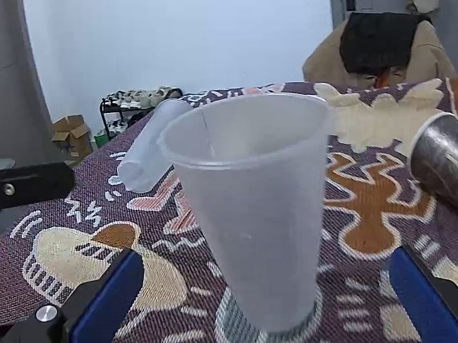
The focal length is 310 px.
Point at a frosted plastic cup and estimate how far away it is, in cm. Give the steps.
Location: (258, 135)
Opposite edges: (231, 97), (316, 274)
Span in the image = sqrt((316 - 231)^2 + (274 - 97)^2) = 196 px
Real span ≈ 12.1 cm
Distance from the camera = focal length * real span / span in the image = 310 * 12.1 / 196 = 19.1 cm
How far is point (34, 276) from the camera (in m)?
0.26
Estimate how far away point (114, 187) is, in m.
0.42
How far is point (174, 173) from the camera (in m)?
0.45
